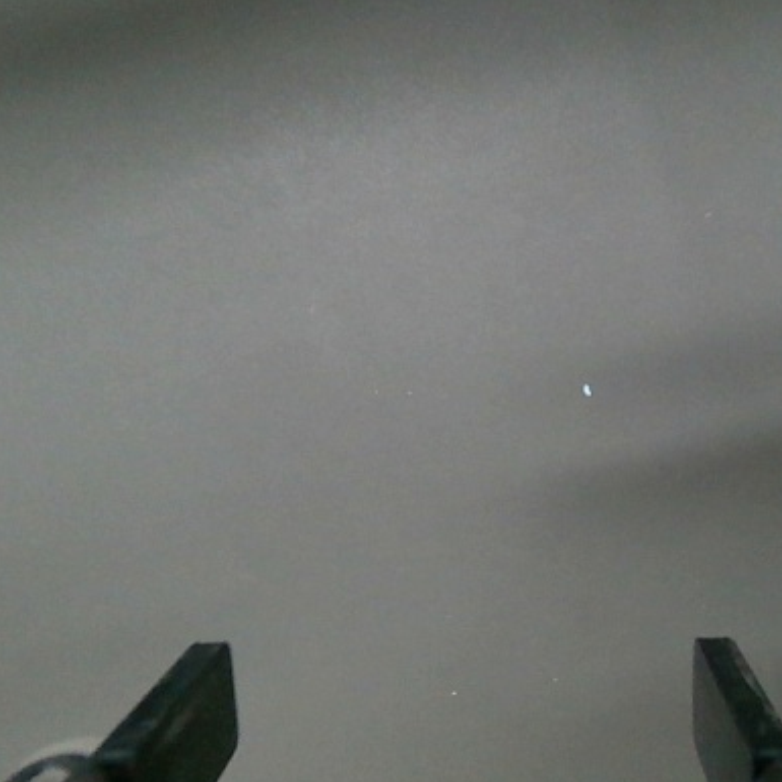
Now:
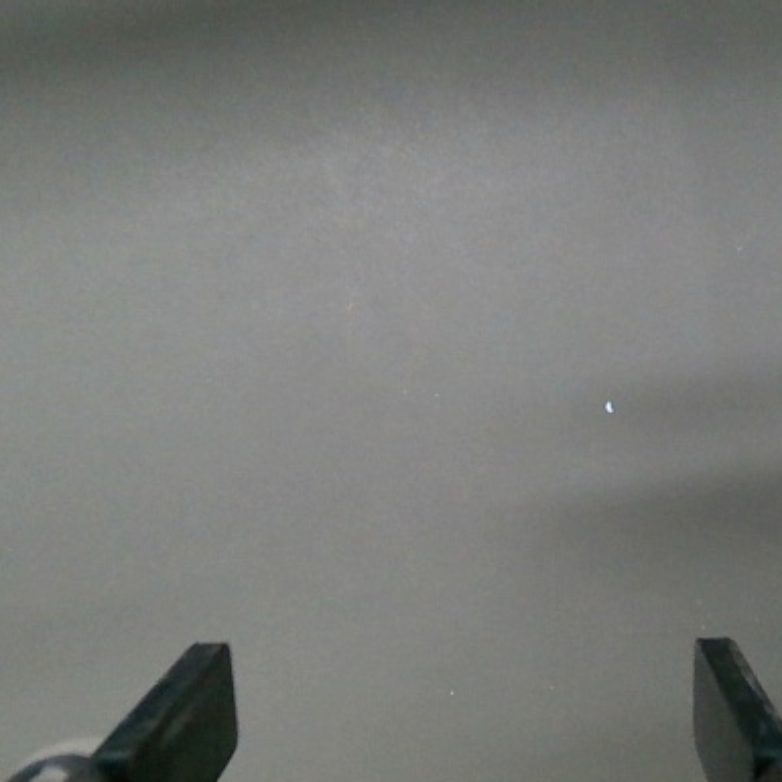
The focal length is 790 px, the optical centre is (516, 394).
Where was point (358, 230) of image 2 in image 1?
[313, 230]
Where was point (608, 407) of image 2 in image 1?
[586, 389]
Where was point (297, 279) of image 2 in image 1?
[255, 285]
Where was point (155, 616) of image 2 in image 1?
[147, 640]
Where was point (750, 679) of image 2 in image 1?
on the gripper
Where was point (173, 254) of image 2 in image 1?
[127, 271]
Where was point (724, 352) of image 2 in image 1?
[701, 323]
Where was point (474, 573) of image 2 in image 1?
[465, 571]
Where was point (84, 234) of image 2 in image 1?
[34, 258]
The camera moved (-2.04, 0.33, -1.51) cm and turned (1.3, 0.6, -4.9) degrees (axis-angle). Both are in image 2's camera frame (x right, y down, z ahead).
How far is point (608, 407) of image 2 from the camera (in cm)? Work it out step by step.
Same point in image 1: (586, 389)
Lens distortion: small
With the camera's turn undone = (586, 389) rotated by (-1.3, -0.6, 4.9) degrees = (577, 413)
Parallax in x = 577 - 608 = -31 px
Pixels from centre = 577 - 516 = 61 px
Depth = (focal length * move right - pixels from centre * move ahead) / parallax = (790 * (-2.04) - 61 * (-1.51)) / (-31) = (-1611.6 - (-92.11)) / (-31) = -1519.49 / (-31) = 49.0 cm
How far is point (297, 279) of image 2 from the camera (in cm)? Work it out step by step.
Same point in image 1: (255, 285)
Lens distortion: small
With the camera's turn undone = (255, 285) rotated by (-1.3, -0.6, 4.9) degrees = (256, 281)
Parallax in x = 256 - 297 = -41 px
Pixels from centre = 256 - 516 = -260 px
Depth = (focal length * move right - pixels from centre * move ahead) / parallax = (790 * (-2.04) - (-260) * (-1.51)) / (-41) = (-1611.6 - 392.6) / (-41) = -2004.2 / (-41) = 48.9 cm
